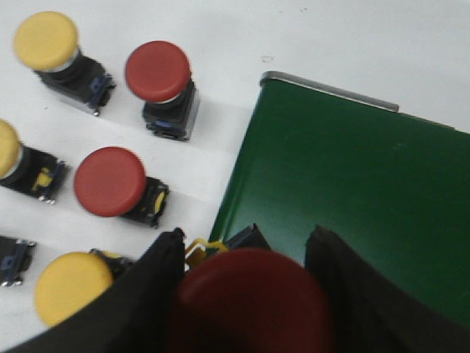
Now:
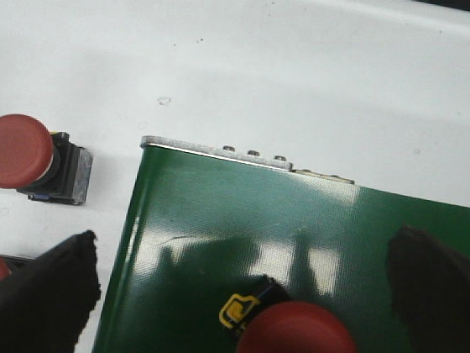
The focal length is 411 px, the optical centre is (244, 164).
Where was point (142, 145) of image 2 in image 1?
[262, 80]
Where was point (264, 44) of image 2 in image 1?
[362, 17]
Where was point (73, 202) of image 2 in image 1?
[183, 134]
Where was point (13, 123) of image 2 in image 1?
[161, 47]
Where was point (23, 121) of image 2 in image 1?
[170, 48]
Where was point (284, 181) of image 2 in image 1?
[391, 121]
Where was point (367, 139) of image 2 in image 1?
[454, 112]
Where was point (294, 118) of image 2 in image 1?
[385, 85]
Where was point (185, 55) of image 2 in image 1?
[289, 21]
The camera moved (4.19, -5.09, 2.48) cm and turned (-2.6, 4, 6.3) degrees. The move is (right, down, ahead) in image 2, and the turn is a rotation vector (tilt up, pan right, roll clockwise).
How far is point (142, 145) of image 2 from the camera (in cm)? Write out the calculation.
Same point in image 1: (262, 80)
Lens distortion: small
With the camera's turn undone = (262, 80) rotated by (2.6, -4, -6.3) degrees = (223, 60)
Shift in y = 60 - 145 = -85 px
Pixels from centre = 60 - 164 = -104 px
Depth = (focal length × move down - pixels from centre × move ahead) / shift = (411 × (-5.09) - (-104) × 2.48) / (-85) = (-2091.99 - (-257.92)) / (-85) = -1834.07 / (-85) = 21.6 cm
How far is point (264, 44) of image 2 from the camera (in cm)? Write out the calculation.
Same point in image 1: (362, 17)
Lens distortion: small
With the camera's turn undone = (362, 17) rotated by (2.6, -4, -6.3) degrees = (316, -12)
Shift in y = -12 - 44 = -56 px
Pixels from centre = -12 - 164 = -176 px
Depth = (focal length × move down - pixels from centre × move ahead) / shift = (411 × (-5.09) - (-176) × 2.48) / (-56) = (-2091.99 - (-436.48)) / (-56) = -1655.51 / (-56) = 29.6 cm
